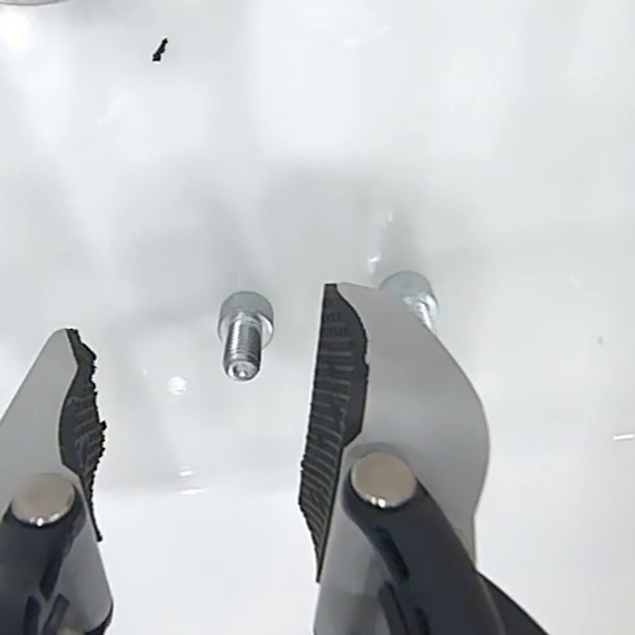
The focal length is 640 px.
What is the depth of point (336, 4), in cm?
10.7
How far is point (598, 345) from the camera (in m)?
0.145
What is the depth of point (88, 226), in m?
0.137
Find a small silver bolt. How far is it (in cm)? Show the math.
Position in the image: (241, 333)
Edges: (245, 292), (245, 381)
Size in the image = 381 - 292 = 89 px
Physical size ≈ 2.0 cm
Distance from the camera = focal length × physical size / size in the image = 640 × 2.0 / 89 = 14.4 cm
